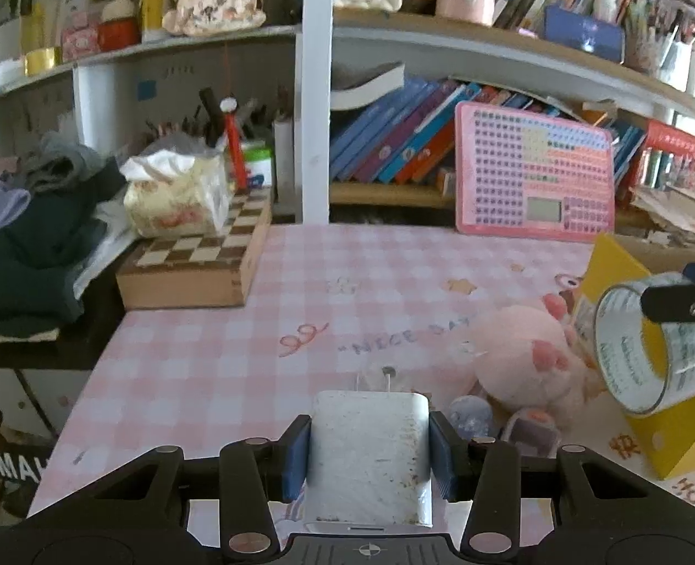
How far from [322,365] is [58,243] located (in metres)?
0.35

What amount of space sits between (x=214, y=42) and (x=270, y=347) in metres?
0.71

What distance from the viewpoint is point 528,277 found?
1.677ft

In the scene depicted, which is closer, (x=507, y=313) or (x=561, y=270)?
(x=507, y=313)

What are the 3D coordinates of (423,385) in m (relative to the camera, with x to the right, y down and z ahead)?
(0.064, 0.087, 0.336)

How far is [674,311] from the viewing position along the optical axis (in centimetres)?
14.0

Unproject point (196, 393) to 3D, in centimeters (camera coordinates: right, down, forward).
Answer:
(-12.8, 9.0, 31.9)

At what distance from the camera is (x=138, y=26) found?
1.701 feet

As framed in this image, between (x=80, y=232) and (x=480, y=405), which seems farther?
(x=80, y=232)

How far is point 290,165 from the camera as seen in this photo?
665 millimetres

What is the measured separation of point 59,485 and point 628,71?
3.029 feet

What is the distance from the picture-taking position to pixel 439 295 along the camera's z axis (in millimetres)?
465

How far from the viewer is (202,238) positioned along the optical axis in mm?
468

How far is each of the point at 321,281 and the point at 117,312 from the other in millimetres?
241

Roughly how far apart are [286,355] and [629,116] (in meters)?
0.90

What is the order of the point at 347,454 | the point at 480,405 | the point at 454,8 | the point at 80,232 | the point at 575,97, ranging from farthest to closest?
the point at 575,97
the point at 454,8
the point at 80,232
the point at 480,405
the point at 347,454

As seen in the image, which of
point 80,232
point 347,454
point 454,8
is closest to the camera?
point 347,454

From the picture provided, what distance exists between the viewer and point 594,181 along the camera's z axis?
2.067 ft

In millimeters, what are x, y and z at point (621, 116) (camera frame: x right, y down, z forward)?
(628, -411, 752)

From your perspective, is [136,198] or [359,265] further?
[359,265]

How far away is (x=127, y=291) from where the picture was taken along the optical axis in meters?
0.41

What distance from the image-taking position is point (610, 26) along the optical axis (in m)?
0.50

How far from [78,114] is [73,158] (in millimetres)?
210
